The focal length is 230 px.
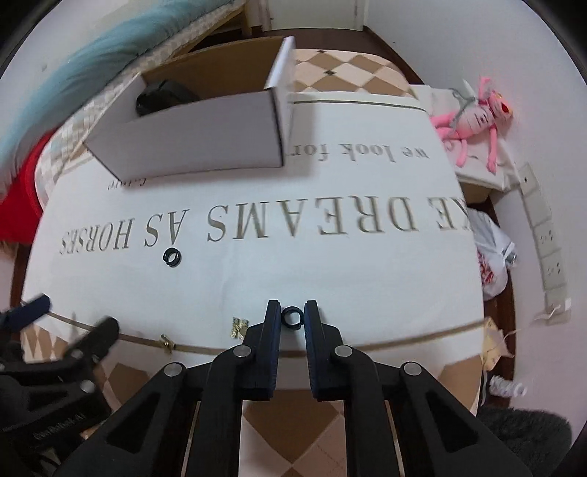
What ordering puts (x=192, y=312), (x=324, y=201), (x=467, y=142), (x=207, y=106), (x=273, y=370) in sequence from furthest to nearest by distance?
(x=467, y=142), (x=324, y=201), (x=192, y=312), (x=207, y=106), (x=273, y=370)

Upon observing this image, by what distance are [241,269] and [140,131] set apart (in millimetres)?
129

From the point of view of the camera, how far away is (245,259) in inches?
5.69

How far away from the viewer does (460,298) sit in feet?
0.41

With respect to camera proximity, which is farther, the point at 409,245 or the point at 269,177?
the point at 269,177

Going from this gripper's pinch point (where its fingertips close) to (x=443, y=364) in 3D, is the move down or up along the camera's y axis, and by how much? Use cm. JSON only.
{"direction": "down", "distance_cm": 3.9}

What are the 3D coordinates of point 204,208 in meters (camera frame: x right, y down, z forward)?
(-0.065, -0.031, 0.160)

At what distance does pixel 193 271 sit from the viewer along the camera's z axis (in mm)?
144

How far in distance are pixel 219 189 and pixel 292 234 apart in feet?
0.23

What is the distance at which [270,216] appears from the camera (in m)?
0.15

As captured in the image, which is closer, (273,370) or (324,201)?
(273,370)

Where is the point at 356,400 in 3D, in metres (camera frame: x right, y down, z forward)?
(0.018, 0.042, 0.050)

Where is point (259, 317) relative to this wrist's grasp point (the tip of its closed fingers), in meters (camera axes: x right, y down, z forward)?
(-0.020, 0.004, 0.002)

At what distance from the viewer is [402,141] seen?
0.17m

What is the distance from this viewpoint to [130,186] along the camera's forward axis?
0.18 metres

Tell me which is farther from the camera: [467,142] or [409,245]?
[467,142]

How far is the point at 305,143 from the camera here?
0.18 m

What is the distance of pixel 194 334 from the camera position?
129 millimetres

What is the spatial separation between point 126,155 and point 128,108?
3.08 inches

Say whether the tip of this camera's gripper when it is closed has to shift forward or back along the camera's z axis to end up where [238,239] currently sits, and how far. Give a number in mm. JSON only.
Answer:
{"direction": "forward", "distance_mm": 20}

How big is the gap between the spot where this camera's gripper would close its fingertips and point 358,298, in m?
0.04

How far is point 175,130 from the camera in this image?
0.13m

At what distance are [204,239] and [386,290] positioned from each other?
127 millimetres

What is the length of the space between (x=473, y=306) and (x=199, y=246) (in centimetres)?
20.3

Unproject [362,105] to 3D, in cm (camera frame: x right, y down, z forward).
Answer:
(7.4, -15.1, 19.3)

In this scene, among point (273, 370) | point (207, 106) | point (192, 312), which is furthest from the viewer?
point (192, 312)

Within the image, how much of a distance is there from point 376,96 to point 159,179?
0.24 meters
